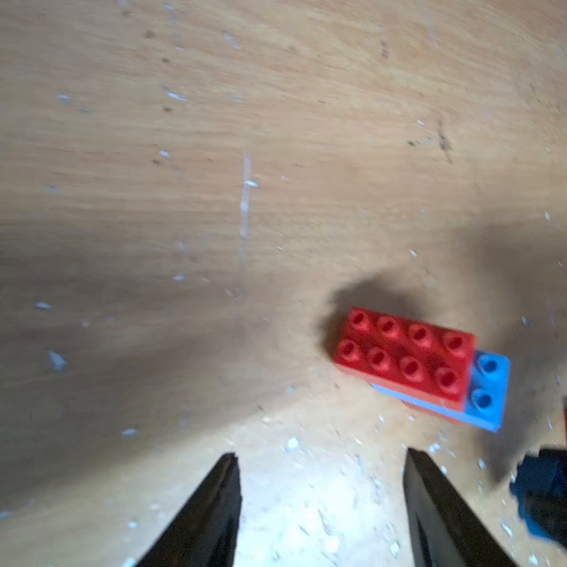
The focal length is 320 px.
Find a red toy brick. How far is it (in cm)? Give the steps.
Pixel: (412, 357)
Opposite edges: (339, 343), (469, 374)
Size in the image = sqrt((469 - 339)**2 + (374 - 343)**2) = 134 px
Real size ~ 6.3 cm
Depth = focal length * real size / size in the image = 320 * 6.3 / 134 = 15.0 cm
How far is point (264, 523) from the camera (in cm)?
15.2
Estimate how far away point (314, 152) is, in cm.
19.6
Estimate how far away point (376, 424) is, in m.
0.19
